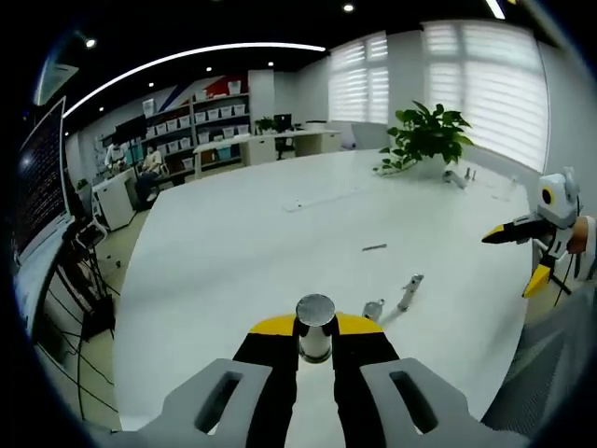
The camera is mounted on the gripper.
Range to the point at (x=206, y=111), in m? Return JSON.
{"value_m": 3.695}

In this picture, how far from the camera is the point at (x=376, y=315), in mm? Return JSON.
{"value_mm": 177}

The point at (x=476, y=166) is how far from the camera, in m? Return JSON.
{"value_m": 1.244}

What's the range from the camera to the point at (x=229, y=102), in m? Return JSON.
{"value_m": 3.912}

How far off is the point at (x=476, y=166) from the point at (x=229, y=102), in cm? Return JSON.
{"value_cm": 515.4}

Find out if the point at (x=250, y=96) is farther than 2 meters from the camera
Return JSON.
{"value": true}

